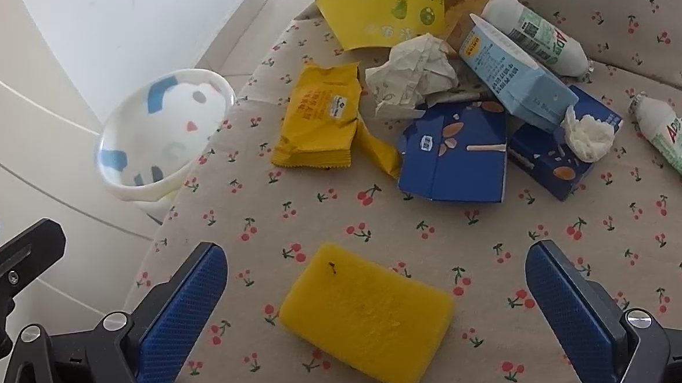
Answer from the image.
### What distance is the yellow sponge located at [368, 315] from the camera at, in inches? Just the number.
6.7

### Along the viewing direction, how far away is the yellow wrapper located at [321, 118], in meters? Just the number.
0.285

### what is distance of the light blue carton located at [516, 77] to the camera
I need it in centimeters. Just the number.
22.1

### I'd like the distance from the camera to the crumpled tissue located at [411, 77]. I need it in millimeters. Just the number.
253

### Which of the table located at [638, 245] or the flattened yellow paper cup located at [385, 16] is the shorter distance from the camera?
table

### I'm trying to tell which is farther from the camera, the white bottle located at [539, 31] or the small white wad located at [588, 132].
white bottle

